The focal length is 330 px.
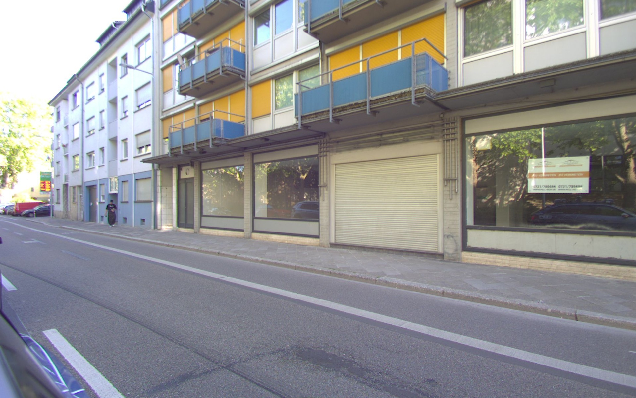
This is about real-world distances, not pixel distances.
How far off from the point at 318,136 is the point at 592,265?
748 cm

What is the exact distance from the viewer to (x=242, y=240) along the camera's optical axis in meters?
13.0

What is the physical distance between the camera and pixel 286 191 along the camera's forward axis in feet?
65.9

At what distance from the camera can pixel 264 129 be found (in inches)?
500

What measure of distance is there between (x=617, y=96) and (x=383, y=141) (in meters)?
4.73

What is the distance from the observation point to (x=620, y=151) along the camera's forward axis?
1029 centimetres

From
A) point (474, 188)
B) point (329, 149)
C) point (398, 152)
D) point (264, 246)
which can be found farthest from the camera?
point (264, 246)

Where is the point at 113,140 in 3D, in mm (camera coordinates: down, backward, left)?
(-4144, -24782, 14969)

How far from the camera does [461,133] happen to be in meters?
7.79

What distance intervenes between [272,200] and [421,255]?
11.9 meters

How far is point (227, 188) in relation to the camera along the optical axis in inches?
667

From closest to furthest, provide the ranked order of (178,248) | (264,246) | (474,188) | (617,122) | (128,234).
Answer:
(617,122), (474,188), (264,246), (178,248), (128,234)

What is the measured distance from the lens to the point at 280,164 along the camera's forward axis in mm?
13100

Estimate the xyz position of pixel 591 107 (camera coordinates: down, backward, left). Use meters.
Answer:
(-1.67, -6.30, -5.31)

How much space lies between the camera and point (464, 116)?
7871 millimetres

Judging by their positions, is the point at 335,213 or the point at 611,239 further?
the point at 335,213

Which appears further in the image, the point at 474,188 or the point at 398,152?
the point at 398,152

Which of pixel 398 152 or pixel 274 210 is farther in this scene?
pixel 274 210

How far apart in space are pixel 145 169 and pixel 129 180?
9.49 feet

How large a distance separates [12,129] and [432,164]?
325 feet

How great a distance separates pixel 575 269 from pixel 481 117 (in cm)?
357

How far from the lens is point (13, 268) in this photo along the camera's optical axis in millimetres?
8106

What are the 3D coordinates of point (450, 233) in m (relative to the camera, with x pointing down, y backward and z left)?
(0.85, -7.94, -3.30)
